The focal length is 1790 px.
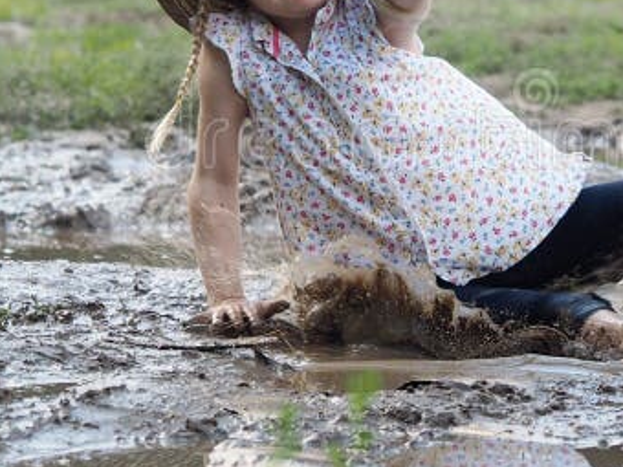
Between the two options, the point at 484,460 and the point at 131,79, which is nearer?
the point at 484,460

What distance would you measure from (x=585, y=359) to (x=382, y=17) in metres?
1.12

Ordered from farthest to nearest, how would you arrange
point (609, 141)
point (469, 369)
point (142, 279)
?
point (609, 141) > point (142, 279) > point (469, 369)

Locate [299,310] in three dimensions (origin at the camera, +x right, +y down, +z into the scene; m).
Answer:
(-0.03, 0.21, 4.96)

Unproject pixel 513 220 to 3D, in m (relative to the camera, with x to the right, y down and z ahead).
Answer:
(0.56, -0.03, 4.89)

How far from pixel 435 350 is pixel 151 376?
81 cm

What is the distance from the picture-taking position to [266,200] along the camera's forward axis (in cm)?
673

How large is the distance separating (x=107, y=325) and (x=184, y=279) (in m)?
0.67

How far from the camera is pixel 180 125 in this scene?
25.7 feet

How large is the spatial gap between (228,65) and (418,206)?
0.69 metres

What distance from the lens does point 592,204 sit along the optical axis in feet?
16.2

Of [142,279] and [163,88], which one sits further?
[163,88]

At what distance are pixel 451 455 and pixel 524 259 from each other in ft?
3.91

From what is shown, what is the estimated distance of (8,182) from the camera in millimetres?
6926

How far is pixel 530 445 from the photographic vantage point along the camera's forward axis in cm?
394

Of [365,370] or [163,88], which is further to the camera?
[163,88]

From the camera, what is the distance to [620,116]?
25.9 ft

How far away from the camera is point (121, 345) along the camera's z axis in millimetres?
4811

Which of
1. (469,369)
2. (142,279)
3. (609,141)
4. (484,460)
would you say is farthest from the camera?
(609,141)

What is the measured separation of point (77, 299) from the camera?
17.5 ft

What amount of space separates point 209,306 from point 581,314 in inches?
40.2

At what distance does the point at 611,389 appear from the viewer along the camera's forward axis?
4368 mm

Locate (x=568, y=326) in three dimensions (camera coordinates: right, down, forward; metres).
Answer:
(0.68, 0.25, 4.74)
